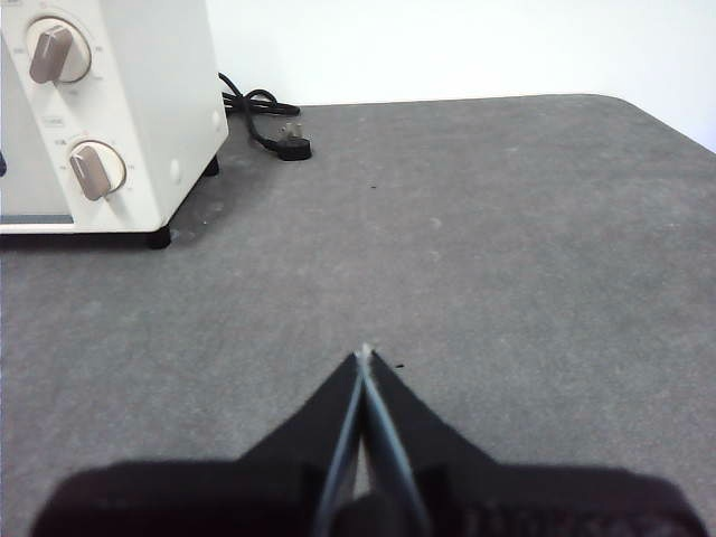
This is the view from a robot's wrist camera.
Prompt: Given 60 cm, is point (195, 31) nearer the camera than that?
[A] No
[B] Yes
Response: [B]

Prompt: Which is further off, point (427, 138) or point (478, 424)?
[A] point (478, 424)
[B] point (427, 138)
Response: [B]

Prompt: How far off is point (641, 483) from whoever took this picture?
[A] 10.5 cm
[B] 19.5 cm
[C] 5.6 cm
[D] 36.2 cm
Response: [C]

Prompt: So how far away from us is point (235, 190) in this picture?
[A] 49.4 cm
[B] 81.7 cm
Response: [A]

Prompt: what depth is point (97, 258) at
[A] 74.2 cm
[B] 39.3 cm
Response: [B]

Prompt: distance camera point (273, 188)
[A] 100.4 cm
[B] 202.2 cm
[C] 49.8 cm
[D] 24.7 cm
Response: [C]

Prompt: How far would I have to move to get from point (195, 31) to point (273, 188) in a straight line?
[A] 15.1 cm
[B] 22.6 cm
Response: [A]

Prompt: How far does point (235, 190) sit from point (641, 483)?
[A] 86.7 cm
[B] 26.2 cm
[C] 157.9 cm
[D] 47.6 cm
Response: [D]

